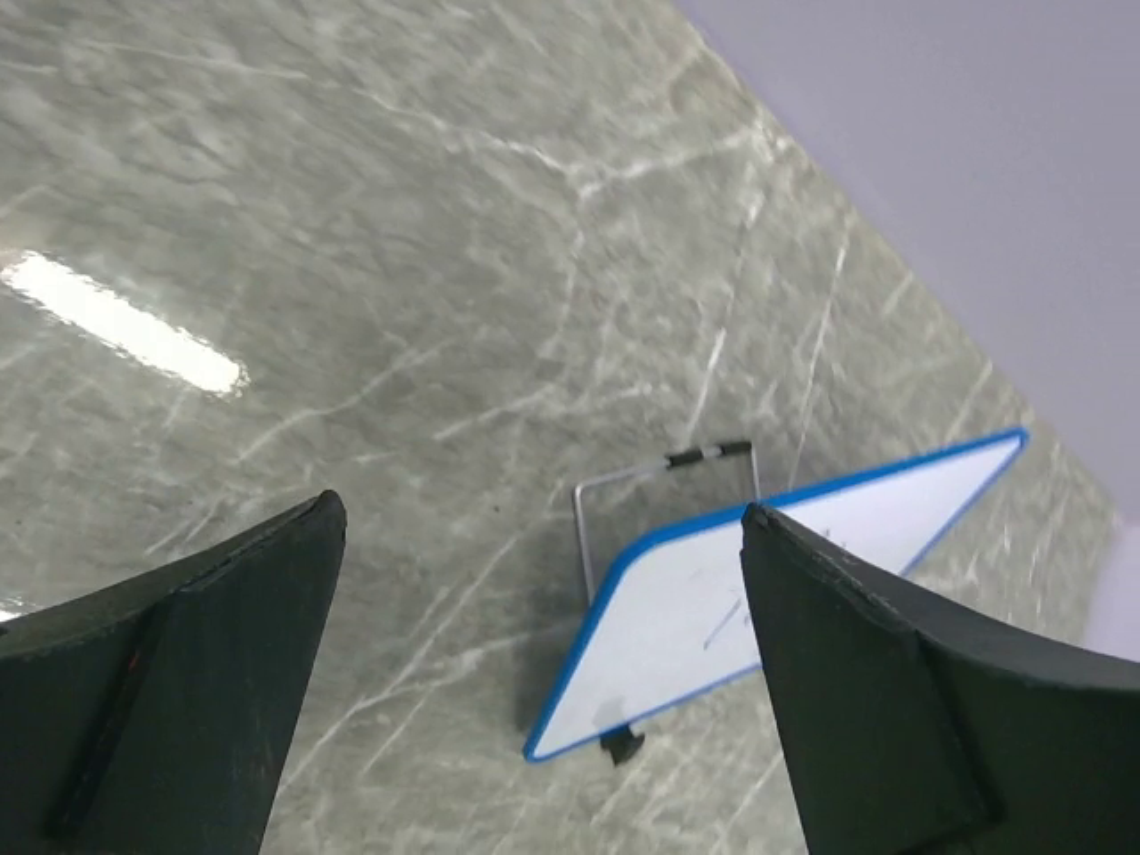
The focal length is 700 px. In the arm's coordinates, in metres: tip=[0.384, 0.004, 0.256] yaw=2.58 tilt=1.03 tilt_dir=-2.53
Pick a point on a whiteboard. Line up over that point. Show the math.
Whiteboard: pixel (667, 633)
Spot straight below the gripper: (302, 476)
Gap right in the picture ≈ 0.159 m
Gap up in the picture ≈ -0.077 m
Picture right, in the arm's axes = (cos(yaw), sin(yaw)) = (cos(2.58), sin(2.58)) = (-0.846, 0.533)
Picture up, in the arm's axes = (-sin(yaw), cos(yaw)) = (-0.533, -0.846)
Move = gap right × picture right + gap up × picture up = 0.159 × (-0.846, 0.533) + (-0.077) × (-0.533, -0.846) = (-0.093, 0.150) m
New position = tip + move = (0.384, 0.004) + (-0.093, 0.150) = (0.291, 0.154) m
Length of the move = √((-0.093)² + 0.150²) = 0.176 m
Lined up before the move (within 0.02 m)? 0.176 ≥ 0.02, so no
